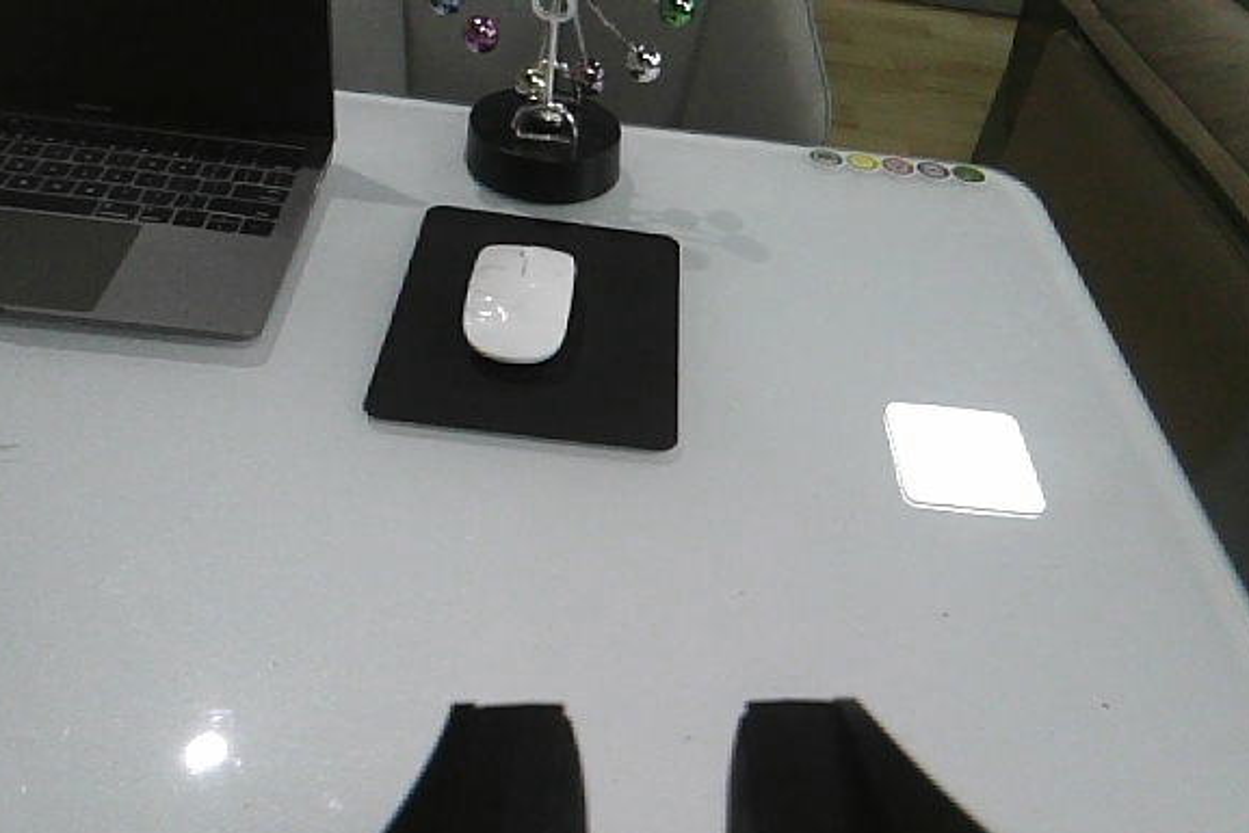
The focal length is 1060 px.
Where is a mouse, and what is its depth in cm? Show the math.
Pixel: (516, 312)
Edges: (465, 294), (567, 312)
Size in pixels = sqrt((567 - 465)^2 + (312 - 294)^2) = 104 px
Actual size: about 5.8 cm
Depth = focal length * actual size / size in pixels = 1060 * 5.8 / 104 = 59.1 cm
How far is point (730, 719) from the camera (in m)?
0.445
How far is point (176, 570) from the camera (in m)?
0.463
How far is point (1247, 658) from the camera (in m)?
0.508
